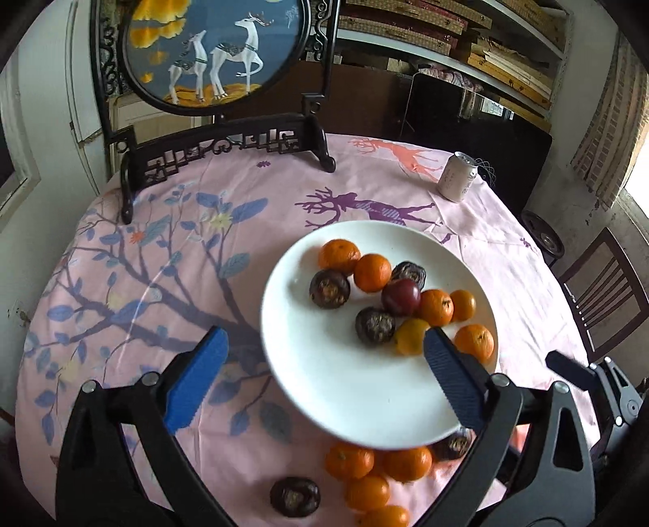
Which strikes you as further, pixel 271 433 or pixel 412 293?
pixel 412 293

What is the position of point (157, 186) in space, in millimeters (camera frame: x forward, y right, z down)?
(356, -296, -125)

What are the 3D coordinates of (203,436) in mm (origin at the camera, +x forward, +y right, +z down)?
(152, -103, 153)

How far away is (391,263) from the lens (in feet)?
0.98

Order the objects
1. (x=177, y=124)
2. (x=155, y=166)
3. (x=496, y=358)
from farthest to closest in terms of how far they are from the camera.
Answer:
(x=177, y=124), (x=155, y=166), (x=496, y=358)

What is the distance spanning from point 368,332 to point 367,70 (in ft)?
3.47

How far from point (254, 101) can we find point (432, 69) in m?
0.85

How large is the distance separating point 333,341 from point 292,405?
0.07 m

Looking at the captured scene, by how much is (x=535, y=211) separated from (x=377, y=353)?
158.8 centimetres

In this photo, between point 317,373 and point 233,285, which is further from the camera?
point 233,285

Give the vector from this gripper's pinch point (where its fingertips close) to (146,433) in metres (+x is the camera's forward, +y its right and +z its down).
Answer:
(-0.089, -0.048, 0.013)

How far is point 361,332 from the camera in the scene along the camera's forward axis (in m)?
0.22

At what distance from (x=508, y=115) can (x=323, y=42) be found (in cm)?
112.2

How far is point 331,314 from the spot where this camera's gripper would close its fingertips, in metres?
0.12

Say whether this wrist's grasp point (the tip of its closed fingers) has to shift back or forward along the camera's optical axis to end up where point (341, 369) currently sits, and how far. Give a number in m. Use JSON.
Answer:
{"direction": "forward", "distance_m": 0.078}

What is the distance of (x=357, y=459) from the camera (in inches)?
5.45

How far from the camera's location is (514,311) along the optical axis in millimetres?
275

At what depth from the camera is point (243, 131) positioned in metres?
0.38

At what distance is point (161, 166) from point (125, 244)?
15.4 centimetres

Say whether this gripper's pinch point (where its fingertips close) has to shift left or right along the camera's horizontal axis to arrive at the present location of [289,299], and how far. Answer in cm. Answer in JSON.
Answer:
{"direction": "left", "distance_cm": 3.4}

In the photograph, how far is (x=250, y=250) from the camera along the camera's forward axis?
0.29 metres

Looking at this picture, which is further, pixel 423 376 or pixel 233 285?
pixel 233 285

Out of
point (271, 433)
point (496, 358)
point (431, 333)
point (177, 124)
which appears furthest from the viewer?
point (177, 124)

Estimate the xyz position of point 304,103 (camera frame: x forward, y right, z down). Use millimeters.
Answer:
(386, -36, -274)

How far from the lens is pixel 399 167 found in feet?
1.61

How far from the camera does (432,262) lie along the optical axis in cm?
29.5

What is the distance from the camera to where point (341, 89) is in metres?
0.88
